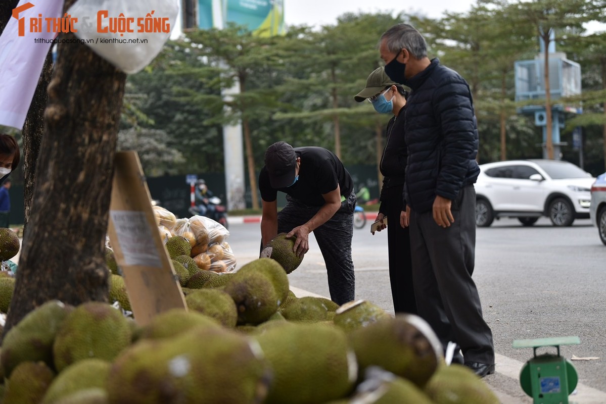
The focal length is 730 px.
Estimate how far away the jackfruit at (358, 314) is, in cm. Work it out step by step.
Edge pixels: (333, 323), (378, 306)
Physical size ≈ 22.2 cm
Size in the image = sqrt((378 - 333)^2 + (323 - 306)^2) = 48 px
Distance from the camera = focal length * physical size / size in the image = 730 * 22.2 / 48 = 337.6 cm
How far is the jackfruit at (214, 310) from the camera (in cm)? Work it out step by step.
Edge pixels: (186, 295), (237, 320)
Physical size ≈ 25.6 cm
Size in the image = sqrt((237 - 186)^2 + (320 - 295)^2) = 57 px
Distance from the camera = focal length * physical size / size in the image = 730 * 25.6 / 57 = 327.9 cm
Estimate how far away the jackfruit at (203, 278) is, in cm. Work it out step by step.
Edge pixels: (185, 286), (216, 273)
Physical size ≈ 19.9 cm
Size in the image = sqrt((216 - 185)^2 + (286 - 273)^2) = 34 px
Distance from the camera = focal length * physical size / size in the image = 730 * 19.9 / 34 = 427.3 cm
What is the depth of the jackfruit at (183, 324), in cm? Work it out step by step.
Edge pixels: (135, 339), (215, 320)
Physical size ≈ 26.7 cm
Size in the image = sqrt((215 - 135)^2 + (339 - 320)^2) = 82 px
Distance from the camera = focal length * physical size / size in the image = 730 * 26.7 / 82 = 237.7 cm
